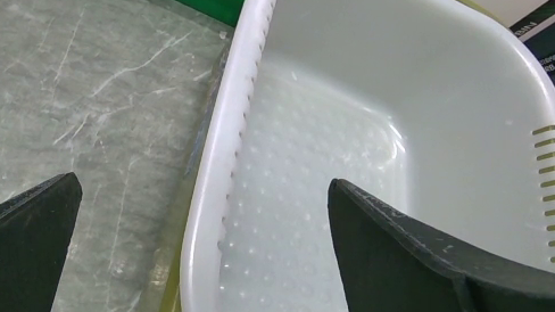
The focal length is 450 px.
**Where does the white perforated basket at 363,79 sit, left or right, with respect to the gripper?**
right

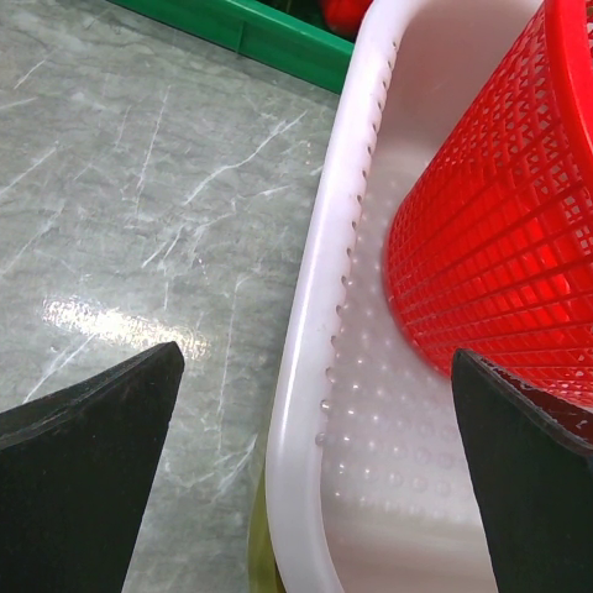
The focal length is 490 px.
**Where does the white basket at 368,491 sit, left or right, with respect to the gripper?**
right

